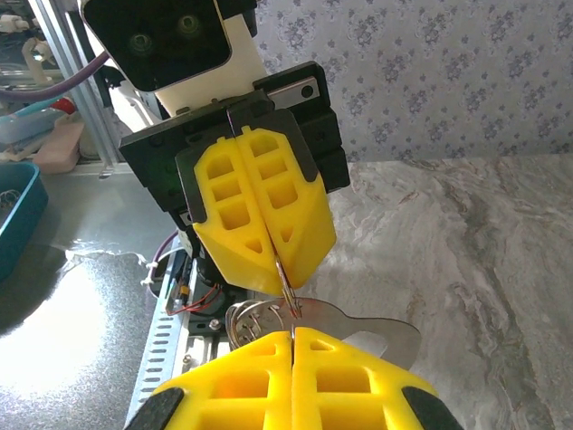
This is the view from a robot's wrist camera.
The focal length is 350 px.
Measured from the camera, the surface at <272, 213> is 5 in away.
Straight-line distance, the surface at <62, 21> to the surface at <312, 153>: 22 in.
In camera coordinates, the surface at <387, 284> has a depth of 19 in.
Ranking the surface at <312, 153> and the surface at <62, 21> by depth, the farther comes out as the surface at <62, 21>.
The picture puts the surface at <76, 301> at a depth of 19 in.
